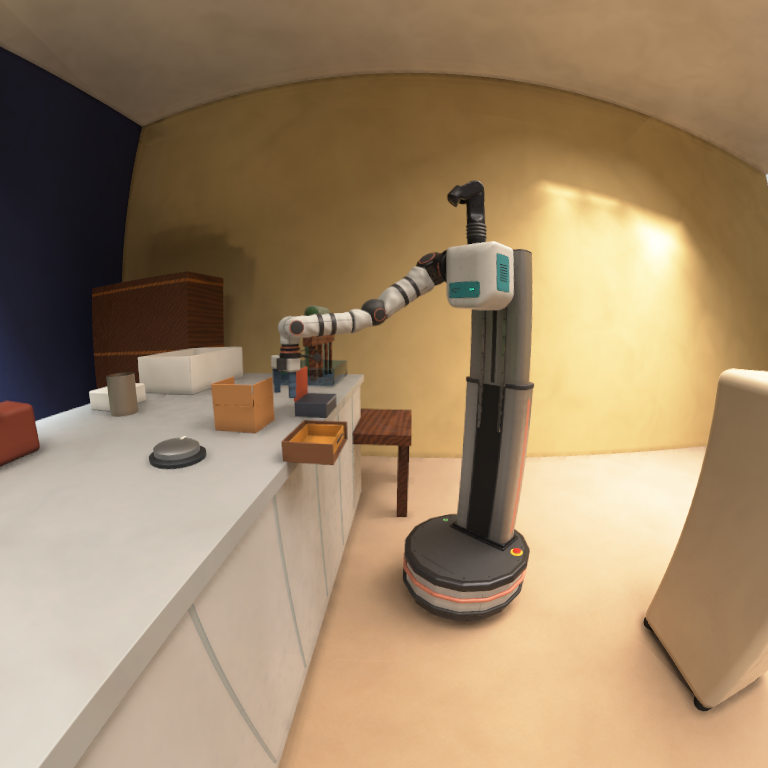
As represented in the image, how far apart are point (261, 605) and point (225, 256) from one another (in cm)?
275.5

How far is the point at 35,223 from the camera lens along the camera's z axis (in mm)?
1544

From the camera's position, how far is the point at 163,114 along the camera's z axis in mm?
2334

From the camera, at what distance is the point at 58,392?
202.1 centimetres

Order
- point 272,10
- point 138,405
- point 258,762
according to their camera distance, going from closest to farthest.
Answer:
point 258,762
point 138,405
point 272,10

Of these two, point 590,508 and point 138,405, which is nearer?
point 138,405

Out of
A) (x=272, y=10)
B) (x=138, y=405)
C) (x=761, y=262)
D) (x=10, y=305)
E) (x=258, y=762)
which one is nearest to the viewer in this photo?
(x=258, y=762)

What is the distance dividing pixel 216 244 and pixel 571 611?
339.7 cm

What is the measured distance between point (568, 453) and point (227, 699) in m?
2.959

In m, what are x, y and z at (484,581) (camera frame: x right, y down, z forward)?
(0.337, 0.663, 1.020)

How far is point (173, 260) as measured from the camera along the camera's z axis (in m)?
2.657

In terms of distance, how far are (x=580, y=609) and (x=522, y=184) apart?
111.51 inches

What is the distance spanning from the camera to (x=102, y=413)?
107.6cm

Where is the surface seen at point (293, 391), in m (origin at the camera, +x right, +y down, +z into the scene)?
(-0.282, 0.023, 1.072)

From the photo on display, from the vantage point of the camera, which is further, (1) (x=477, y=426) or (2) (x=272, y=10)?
(2) (x=272, y=10)

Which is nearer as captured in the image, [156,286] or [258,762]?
[258,762]

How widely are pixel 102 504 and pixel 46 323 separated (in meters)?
2.655

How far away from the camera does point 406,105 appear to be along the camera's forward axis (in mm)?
2290

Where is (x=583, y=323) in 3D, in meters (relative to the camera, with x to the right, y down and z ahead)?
(1.614, -0.489, 2.505)

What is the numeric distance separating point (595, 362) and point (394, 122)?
8.479ft

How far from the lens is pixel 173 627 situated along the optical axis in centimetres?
30.0

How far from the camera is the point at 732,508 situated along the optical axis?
605 millimetres

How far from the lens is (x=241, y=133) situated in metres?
2.413
